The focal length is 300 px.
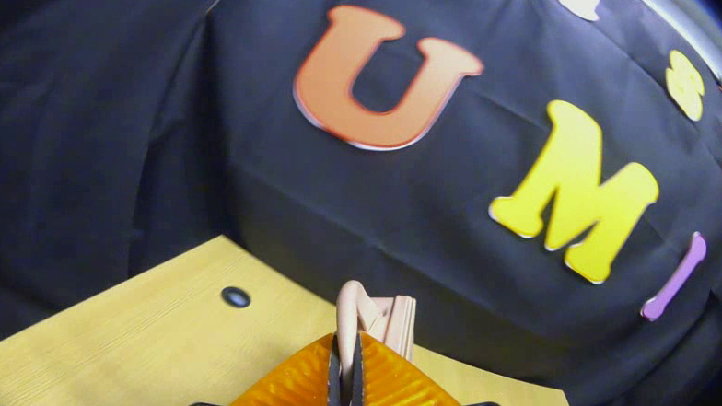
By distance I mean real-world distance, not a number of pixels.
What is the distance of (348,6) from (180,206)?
1.820 ft

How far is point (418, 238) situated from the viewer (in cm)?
48.6

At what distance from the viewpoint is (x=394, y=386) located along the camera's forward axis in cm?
8.4

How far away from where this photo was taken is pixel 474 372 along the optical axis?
0.509 metres

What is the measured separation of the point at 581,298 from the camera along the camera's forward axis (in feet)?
1.482

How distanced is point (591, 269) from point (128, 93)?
0.958 m

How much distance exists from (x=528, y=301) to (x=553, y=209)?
0.680 ft

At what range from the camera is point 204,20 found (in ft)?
1.354

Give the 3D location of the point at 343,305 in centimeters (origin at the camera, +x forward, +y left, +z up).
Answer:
(14.2, 0.9, -6.0)

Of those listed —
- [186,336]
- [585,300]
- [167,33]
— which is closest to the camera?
[186,336]

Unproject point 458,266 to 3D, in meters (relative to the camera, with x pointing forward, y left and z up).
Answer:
(0.483, -0.172, -0.126)

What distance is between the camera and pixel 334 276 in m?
0.522

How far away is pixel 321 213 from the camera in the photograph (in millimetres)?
501

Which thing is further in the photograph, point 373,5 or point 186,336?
point 373,5

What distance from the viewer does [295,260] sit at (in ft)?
1.731

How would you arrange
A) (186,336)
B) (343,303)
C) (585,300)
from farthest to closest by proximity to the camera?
(585,300) > (186,336) > (343,303)

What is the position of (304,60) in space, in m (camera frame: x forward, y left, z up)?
(0.457, 0.099, 0.290)

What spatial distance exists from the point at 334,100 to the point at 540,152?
366 millimetres

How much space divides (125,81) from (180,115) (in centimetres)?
14.6

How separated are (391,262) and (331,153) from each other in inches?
9.40

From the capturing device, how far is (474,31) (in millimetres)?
406

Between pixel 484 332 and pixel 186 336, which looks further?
pixel 484 332

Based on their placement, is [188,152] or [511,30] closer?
[511,30]
